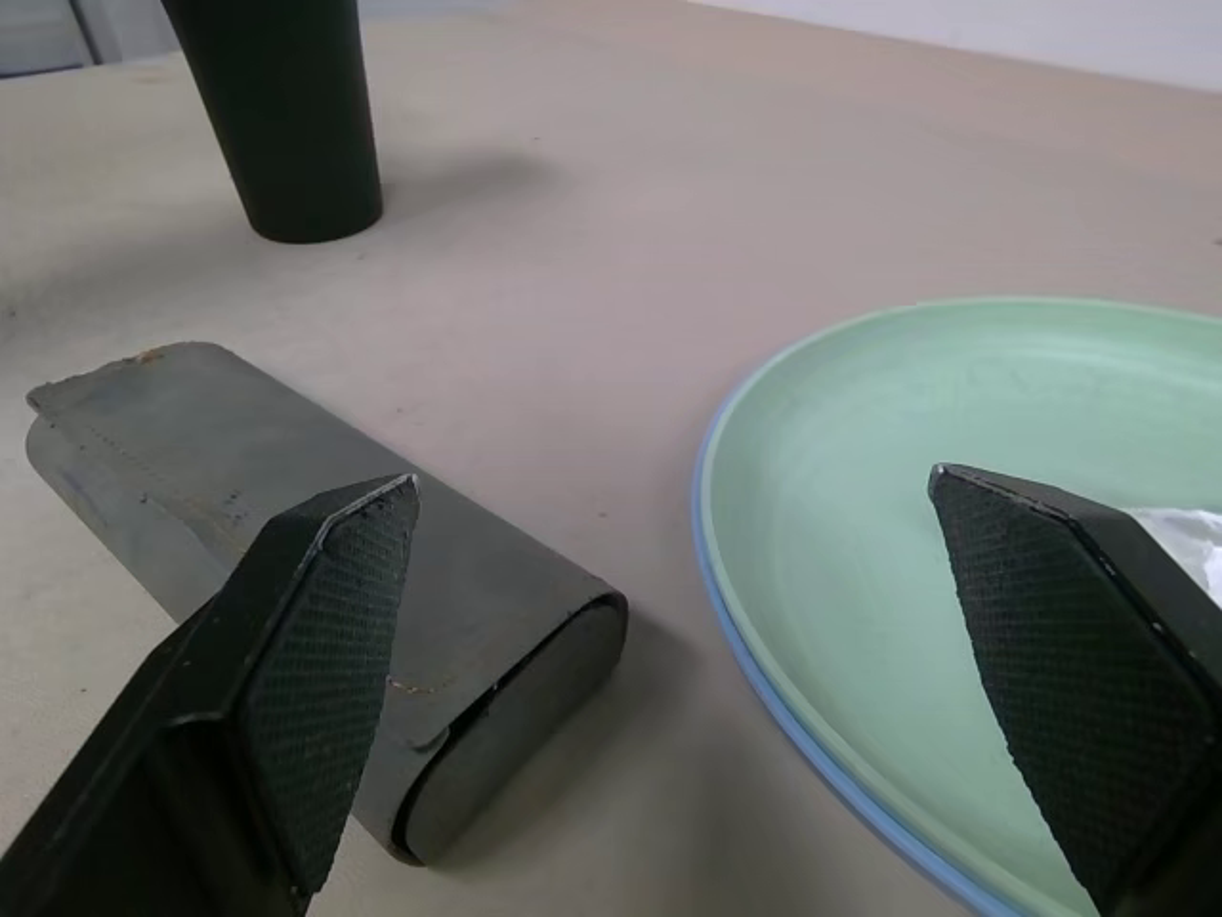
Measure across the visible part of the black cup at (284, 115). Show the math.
Real span ≈ 6.4 cm
Edges: (213, 125), (366, 105)
Span in the image = √((366 - 213)² + (125 - 105)²) = 154 px
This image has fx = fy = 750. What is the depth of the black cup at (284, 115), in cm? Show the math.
Depth = focal length × real span / span in the image = 750 × 6.4 / 154 = 31.2 cm
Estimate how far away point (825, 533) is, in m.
0.184
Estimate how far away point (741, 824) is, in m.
0.136
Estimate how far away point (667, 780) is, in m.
0.143
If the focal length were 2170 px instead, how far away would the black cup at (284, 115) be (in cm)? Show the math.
Depth = focal length × real span / span in the image = 2170 × 6.4 / 154 = 90.2 cm
